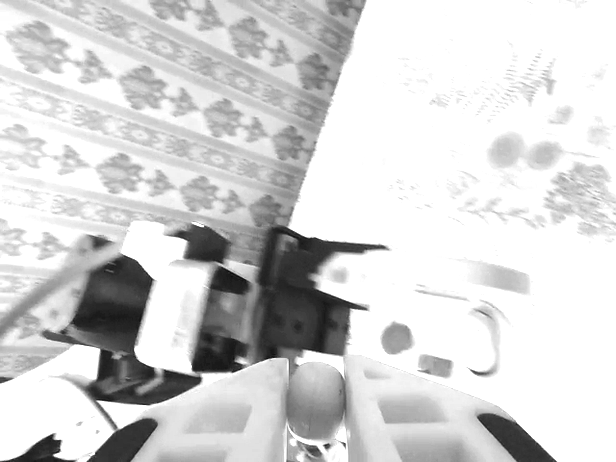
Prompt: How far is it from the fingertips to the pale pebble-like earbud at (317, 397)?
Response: 14 mm.

